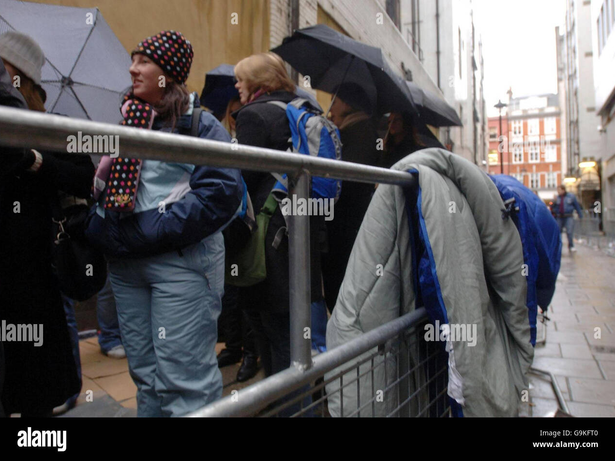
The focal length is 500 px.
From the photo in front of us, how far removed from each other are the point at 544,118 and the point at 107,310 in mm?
76771

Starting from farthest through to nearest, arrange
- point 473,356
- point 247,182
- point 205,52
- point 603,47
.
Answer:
point 603,47 → point 205,52 → point 247,182 → point 473,356

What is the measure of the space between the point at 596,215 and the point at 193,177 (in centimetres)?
2505

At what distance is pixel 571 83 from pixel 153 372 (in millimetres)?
47498

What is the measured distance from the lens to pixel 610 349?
462 centimetres

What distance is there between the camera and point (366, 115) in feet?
11.4

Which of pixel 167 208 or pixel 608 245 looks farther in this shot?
pixel 608 245

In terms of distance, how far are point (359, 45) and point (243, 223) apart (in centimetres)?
205

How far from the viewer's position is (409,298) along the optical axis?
192 centimetres

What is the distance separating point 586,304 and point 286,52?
5302mm

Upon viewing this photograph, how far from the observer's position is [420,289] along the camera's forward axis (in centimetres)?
193

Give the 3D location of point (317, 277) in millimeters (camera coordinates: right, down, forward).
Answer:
(49, 239, 2543)

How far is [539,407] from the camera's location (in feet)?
11.1

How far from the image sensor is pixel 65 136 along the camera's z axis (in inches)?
30.2

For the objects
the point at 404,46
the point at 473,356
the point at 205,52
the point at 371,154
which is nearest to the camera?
the point at 473,356

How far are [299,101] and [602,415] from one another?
2.75m

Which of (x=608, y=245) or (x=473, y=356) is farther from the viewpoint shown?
(x=608, y=245)

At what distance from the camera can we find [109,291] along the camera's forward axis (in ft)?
13.2

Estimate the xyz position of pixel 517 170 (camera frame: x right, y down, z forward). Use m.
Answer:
(28.87, -8.23, 68.55)

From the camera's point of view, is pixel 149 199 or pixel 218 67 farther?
pixel 218 67

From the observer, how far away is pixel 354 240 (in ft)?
10.3

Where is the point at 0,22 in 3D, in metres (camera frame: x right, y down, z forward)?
(-1.93, -1.31, 3.14)

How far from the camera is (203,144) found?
964 millimetres
